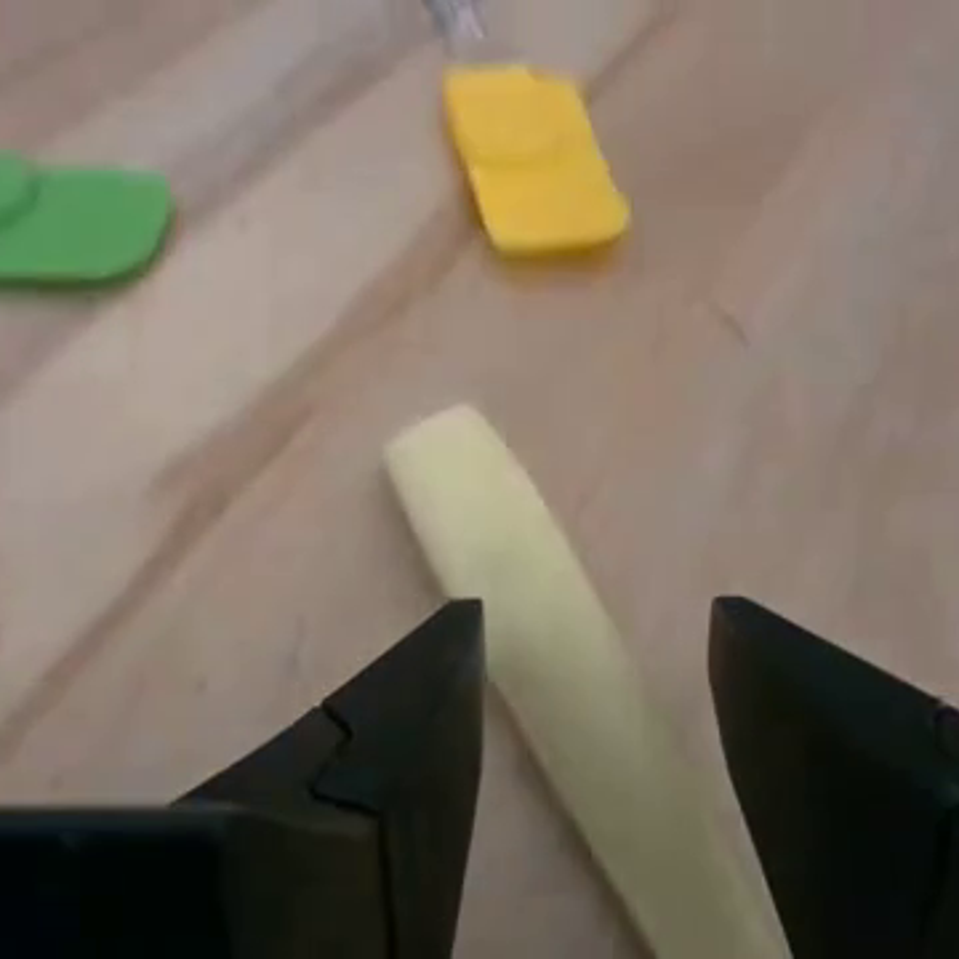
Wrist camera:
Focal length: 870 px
Question: How far the fingers are from the yellow spatula at <550, 201>? Reply in plain English.
Answer: Estimated at 0.103m.

